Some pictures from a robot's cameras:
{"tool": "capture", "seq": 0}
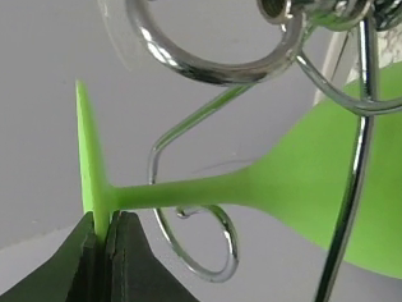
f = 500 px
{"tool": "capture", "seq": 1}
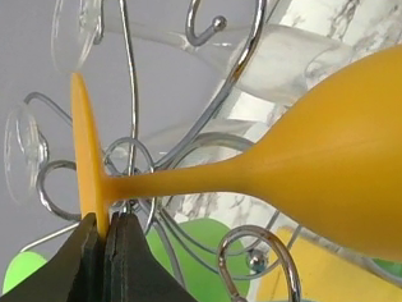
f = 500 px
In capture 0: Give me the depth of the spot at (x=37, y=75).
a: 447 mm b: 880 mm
a
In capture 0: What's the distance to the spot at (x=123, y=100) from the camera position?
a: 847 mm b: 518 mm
b
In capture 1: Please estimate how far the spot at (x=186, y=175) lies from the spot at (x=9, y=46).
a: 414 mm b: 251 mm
a
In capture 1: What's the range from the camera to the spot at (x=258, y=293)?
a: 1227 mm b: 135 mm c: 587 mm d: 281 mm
c
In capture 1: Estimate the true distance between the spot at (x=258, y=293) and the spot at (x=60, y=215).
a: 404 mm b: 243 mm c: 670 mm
a
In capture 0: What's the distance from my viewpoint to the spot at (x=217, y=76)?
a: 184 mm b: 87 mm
b
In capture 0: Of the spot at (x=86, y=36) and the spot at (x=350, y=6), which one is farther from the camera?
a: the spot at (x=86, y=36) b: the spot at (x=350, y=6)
a
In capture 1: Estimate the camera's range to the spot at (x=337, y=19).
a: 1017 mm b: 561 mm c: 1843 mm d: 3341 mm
b
